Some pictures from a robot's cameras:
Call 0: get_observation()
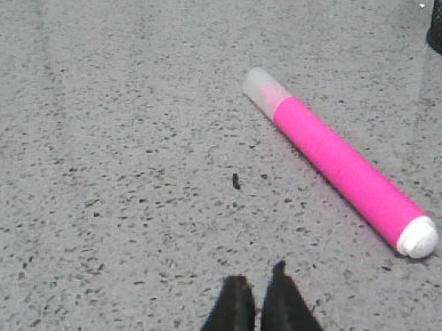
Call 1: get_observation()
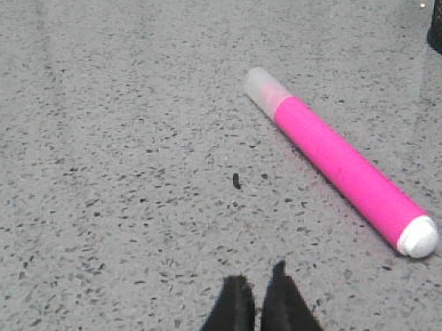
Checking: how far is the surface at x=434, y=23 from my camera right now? about 0.318 m
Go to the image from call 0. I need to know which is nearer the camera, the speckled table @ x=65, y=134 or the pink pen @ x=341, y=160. the pink pen
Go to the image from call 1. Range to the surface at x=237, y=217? about 0.208 m
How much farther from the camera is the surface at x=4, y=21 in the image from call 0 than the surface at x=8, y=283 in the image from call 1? 0.196 m
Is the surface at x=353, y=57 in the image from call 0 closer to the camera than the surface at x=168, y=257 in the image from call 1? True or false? false
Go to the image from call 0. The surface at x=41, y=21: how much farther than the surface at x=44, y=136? about 0.120 m
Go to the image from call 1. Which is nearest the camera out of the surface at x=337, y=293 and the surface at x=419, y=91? the surface at x=337, y=293
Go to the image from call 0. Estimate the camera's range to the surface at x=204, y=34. about 0.352 m
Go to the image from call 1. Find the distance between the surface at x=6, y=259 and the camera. about 0.198 m
